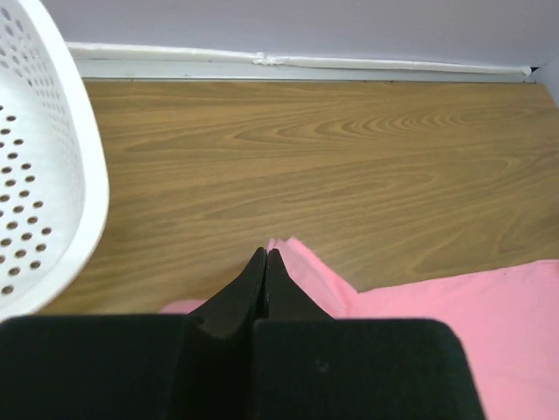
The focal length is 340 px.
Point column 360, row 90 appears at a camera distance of 42.0 centimetres.
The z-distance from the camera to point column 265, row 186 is 32.3 centimetres.
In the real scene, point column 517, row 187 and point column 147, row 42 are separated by 48.9 centimetres, point to point.
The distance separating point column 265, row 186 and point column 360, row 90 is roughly 19.5 centimetres.
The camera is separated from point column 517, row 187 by 46.0 centimetres.
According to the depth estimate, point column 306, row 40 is 39.6 centimetres from the camera.
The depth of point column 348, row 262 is 32.4 centimetres.
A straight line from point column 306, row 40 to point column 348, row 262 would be 26.1 centimetres long.
